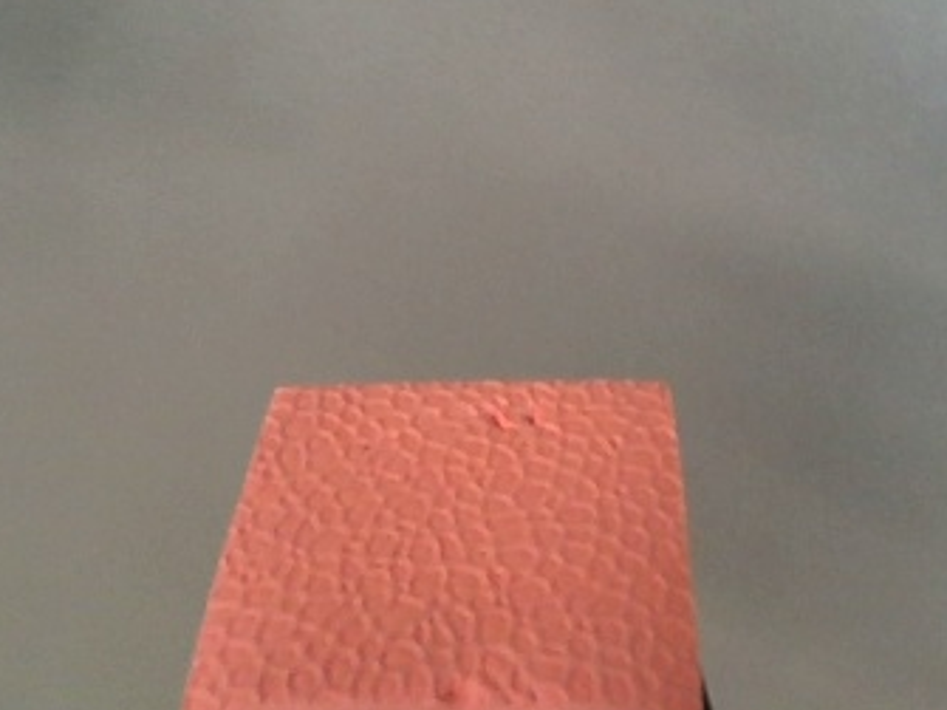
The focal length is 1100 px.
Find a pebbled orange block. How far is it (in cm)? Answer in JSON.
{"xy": [445, 700], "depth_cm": 11.9}
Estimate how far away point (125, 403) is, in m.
0.427
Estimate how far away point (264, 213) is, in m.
0.392
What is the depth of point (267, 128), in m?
0.378
